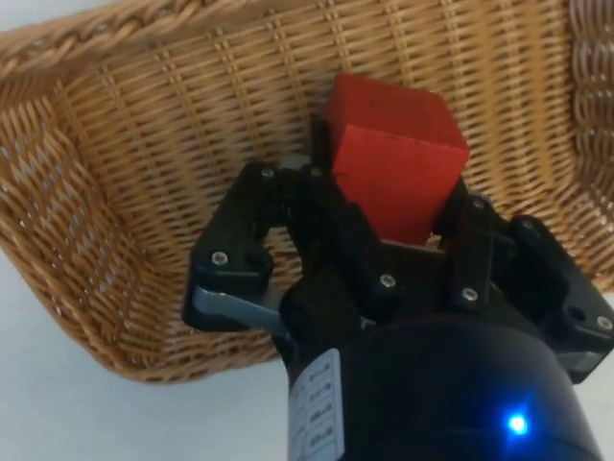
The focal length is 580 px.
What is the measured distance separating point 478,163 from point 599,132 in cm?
5.6

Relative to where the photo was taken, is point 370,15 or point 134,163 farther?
point 134,163

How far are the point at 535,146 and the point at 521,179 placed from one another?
18 mm

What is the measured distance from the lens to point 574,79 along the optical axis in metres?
0.275

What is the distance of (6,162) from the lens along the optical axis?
0.246 meters

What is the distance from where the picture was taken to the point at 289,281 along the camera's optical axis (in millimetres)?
328

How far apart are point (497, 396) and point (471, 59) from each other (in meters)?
0.198

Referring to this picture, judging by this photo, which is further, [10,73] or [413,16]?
[413,16]

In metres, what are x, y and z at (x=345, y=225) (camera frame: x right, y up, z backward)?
(0.010, 0.004, -0.160)

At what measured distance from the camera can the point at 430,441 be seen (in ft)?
0.323

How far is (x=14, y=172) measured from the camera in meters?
0.250

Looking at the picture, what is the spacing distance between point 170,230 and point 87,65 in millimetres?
93

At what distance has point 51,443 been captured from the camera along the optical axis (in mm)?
439

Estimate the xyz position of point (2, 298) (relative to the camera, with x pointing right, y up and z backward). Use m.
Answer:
(-0.184, -0.034, -0.353)

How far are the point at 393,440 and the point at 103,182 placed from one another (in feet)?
0.771

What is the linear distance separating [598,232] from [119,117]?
0.237 meters

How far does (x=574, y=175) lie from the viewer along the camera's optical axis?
30.5 centimetres

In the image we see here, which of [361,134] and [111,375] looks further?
[111,375]

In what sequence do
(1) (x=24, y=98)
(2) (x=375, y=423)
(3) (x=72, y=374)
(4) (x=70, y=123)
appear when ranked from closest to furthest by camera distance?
(2) (x=375, y=423), (1) (x=24, y=98), (4) (x=70, y=123), (3) (x=72, y=374)

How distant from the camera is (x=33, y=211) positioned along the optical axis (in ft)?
0.848

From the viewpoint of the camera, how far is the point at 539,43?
0.872 ft

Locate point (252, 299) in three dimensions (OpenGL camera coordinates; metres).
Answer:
(-0.015, -0.015, -0.153)

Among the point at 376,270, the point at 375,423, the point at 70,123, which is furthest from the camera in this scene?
the point at 70,123
